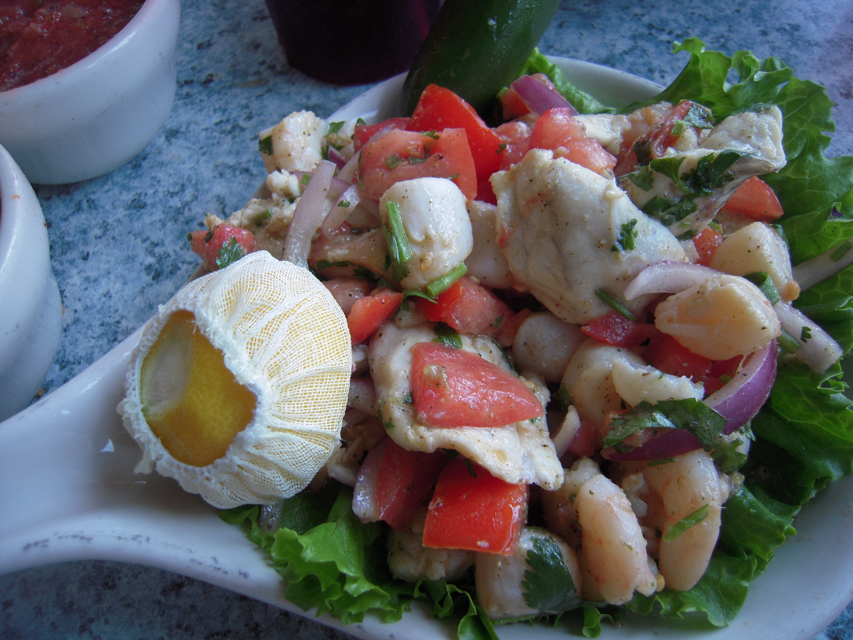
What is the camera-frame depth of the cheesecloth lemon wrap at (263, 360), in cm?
16.9
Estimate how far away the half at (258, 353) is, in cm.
16.9
